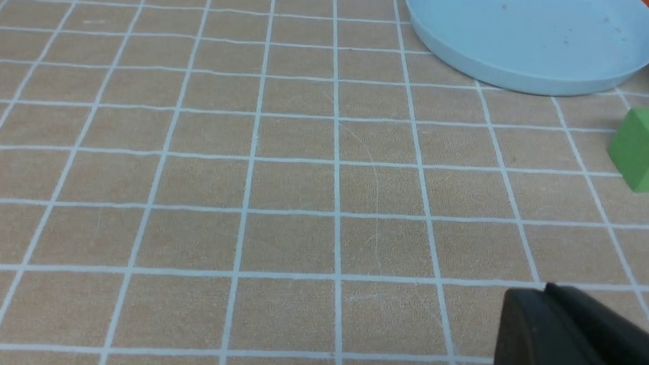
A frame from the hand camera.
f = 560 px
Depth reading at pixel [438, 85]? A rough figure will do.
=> It's roughly 38 centimetres from the lens.
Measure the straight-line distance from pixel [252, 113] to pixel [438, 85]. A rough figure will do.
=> Around 13 centimetres, point to point.
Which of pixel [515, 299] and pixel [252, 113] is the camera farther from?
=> The more distant is pixel [252, 113].
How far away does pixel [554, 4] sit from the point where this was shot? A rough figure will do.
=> Looks like 46 centimetres.
